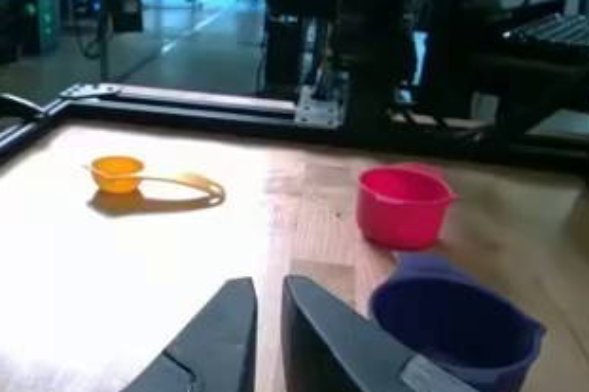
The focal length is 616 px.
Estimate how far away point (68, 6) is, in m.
5.38
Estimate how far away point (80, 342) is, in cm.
36.8
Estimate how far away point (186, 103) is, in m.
0.81
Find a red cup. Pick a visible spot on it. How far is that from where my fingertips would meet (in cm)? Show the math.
Where the fingertips would meet: at (268, 314), depth ≈ 11.0 cm
Red cup: at (402, 209), depth ≈ 47.9 cm
Ahead = object depth - fingertip depth = 47.9 - 11.0 = 36.9 cm
Right of the fingertips ≈ 13.9 cm
Down from the fingertips ≈ -1.7 cm
Straight-line distance = √(ahead² + right² + down²) = √(36.9² + 13.9² + (-1.7)²) = 39.5 cm
